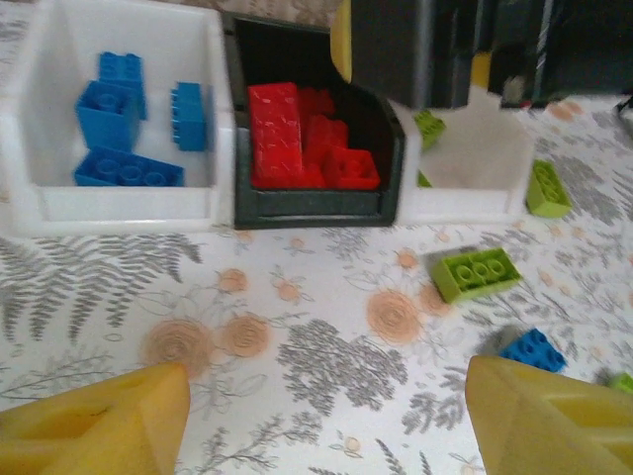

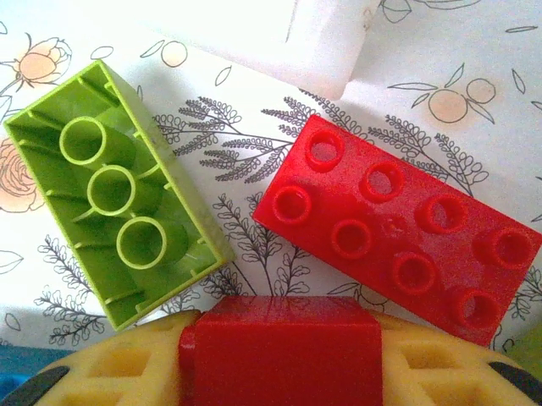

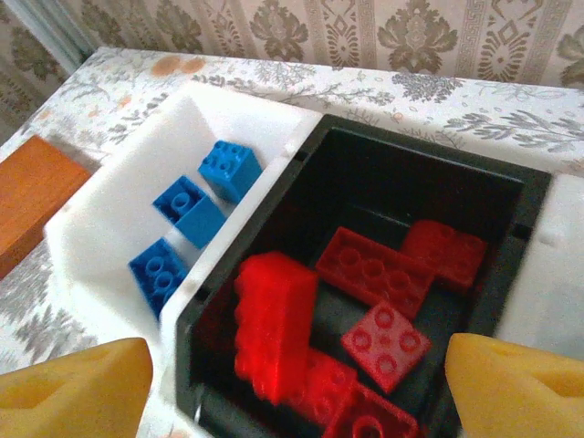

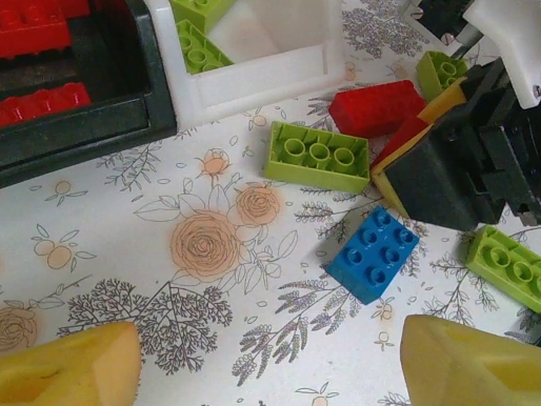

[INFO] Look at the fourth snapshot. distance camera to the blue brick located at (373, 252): 9.2 inches
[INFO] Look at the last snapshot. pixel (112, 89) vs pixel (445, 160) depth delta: 2.3 inches
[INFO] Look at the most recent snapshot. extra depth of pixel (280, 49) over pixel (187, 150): 2.1 inches
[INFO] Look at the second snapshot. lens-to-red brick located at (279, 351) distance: 2.7 inches
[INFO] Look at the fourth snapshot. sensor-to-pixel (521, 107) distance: 7.4 inches
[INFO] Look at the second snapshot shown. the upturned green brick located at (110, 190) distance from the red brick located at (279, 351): 2.4 inches
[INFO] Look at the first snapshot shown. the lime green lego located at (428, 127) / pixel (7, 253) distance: 14.0 inches
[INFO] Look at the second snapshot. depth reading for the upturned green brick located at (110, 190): 3.6 inches
